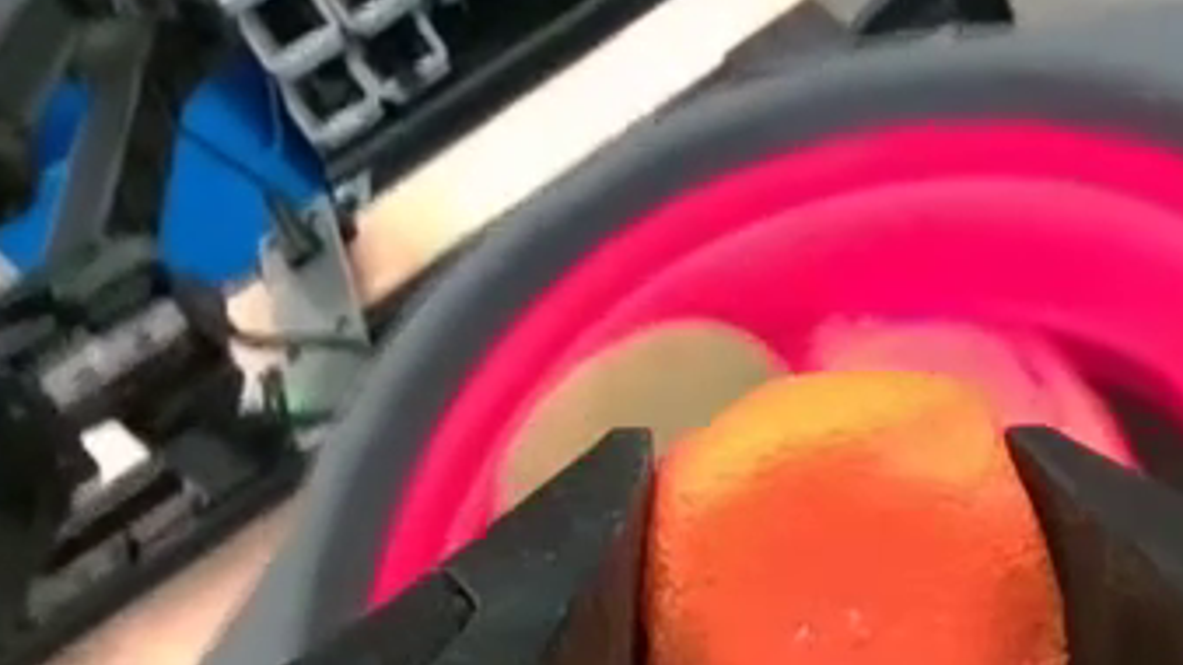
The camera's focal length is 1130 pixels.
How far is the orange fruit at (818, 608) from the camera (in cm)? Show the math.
Real size ≈ 3.3 cm
Endpoints: (648, 657), (1046, 545)
Size in the image = √((1046 - 648)² + (657 - 545)²) = 413 px
Depth = focal length · real size / size in the image = 1130 · 3.3 / 413 = 9.0 cm
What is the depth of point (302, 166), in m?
2.133
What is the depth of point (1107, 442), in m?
0.187
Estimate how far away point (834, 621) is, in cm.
8.8
